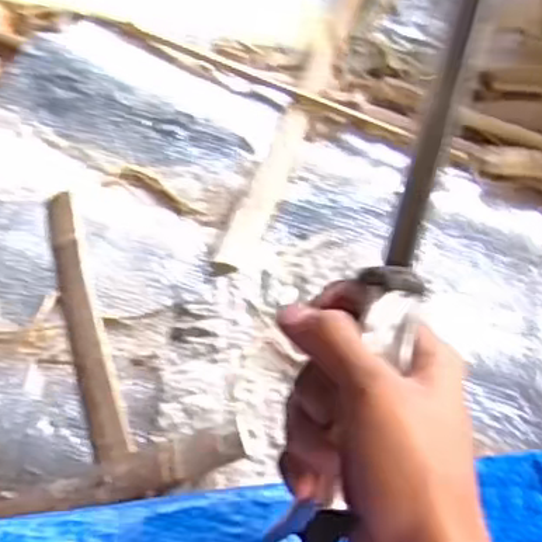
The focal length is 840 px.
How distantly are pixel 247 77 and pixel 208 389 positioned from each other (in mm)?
410

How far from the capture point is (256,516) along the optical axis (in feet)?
1.31

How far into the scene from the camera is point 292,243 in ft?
2.35

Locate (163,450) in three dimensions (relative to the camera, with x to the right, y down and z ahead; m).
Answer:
(-0.063, 0.106, 0.511)

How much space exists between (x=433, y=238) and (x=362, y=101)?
0.17 m

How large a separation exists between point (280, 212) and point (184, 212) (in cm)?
8.4

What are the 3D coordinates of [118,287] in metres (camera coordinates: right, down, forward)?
(-0.125, 0.013, 0.707)

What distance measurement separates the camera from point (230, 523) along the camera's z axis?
0.40m

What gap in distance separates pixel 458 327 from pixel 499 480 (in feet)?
0.73

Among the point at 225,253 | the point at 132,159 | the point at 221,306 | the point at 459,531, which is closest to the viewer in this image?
the point at 459,531

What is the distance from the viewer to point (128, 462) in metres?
0.52

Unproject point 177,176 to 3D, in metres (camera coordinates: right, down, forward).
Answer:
(-0.083, -0.086, 0.765)

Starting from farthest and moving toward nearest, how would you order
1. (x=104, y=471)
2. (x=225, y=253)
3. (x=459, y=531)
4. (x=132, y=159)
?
(x=132, y=159) → (x=225, y=253) → (x=104, y=471) → (x=459, y=531)

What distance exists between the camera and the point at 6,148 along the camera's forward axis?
804mm

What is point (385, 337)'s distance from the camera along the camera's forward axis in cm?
35.8

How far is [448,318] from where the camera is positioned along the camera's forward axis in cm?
64.5

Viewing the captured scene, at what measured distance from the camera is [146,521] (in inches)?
14.83

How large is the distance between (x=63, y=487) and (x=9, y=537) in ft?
0.59

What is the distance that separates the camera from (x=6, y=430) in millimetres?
639

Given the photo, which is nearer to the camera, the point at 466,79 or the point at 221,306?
the point at 221,306

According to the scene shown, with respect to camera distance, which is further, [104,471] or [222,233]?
[222,233]

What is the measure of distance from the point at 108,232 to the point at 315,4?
0.36m

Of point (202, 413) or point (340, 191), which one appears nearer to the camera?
point (202, 413)
